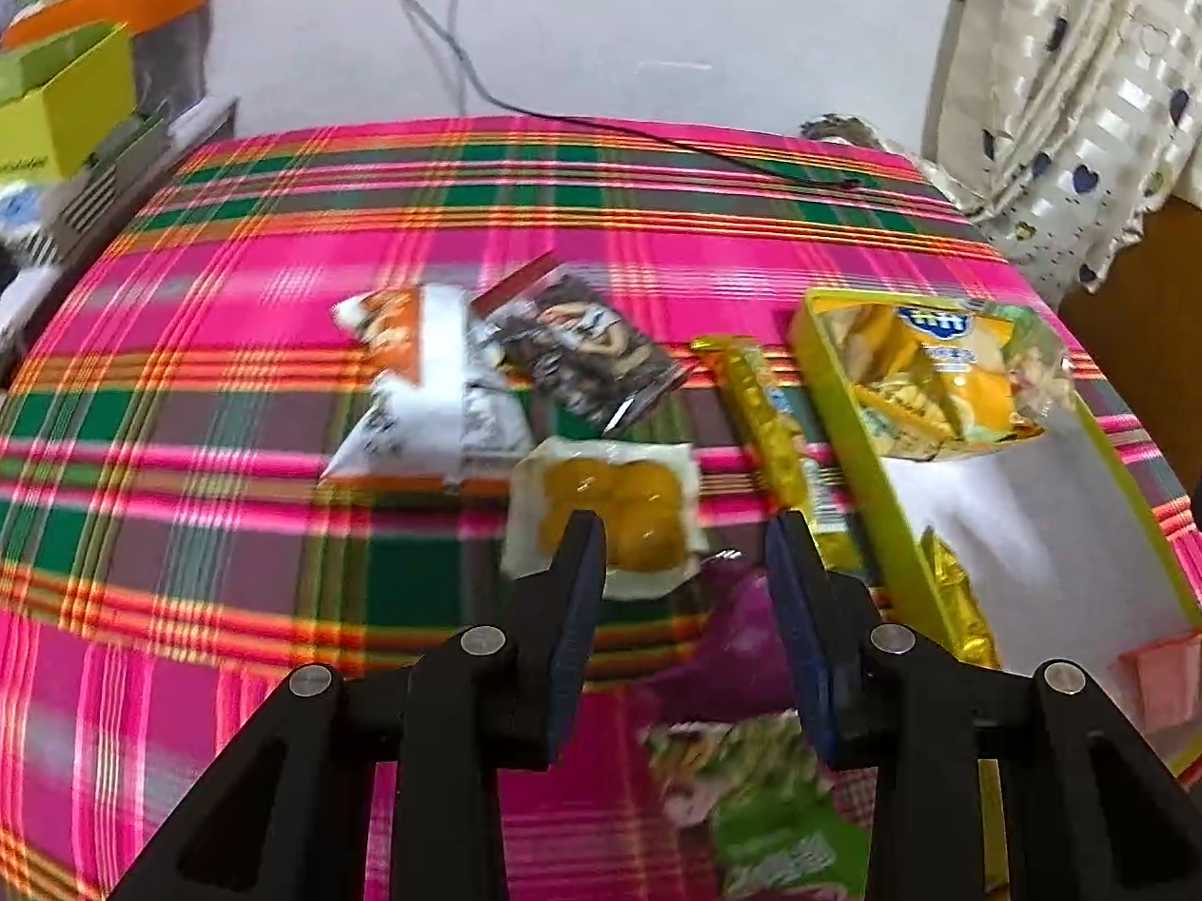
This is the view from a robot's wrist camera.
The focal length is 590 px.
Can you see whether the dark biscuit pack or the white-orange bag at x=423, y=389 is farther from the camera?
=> My answer is the dark biscuit pack.
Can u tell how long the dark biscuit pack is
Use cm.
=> About 7.8 cm, I think.
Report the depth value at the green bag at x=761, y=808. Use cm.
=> 11.8 cm, roughly.
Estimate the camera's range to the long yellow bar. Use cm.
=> Approximately 23.8 cm.
